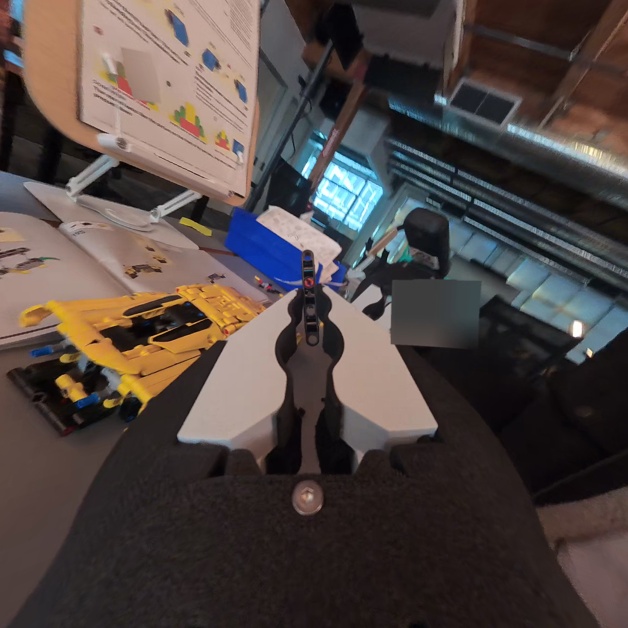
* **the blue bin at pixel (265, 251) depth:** 64.1 cm
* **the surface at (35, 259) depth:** 25.0 cm
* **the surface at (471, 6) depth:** 259.3 cm
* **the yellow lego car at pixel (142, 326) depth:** 20.7 cm
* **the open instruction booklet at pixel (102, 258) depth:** 31.1 cm
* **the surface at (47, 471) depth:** 14.1 cm
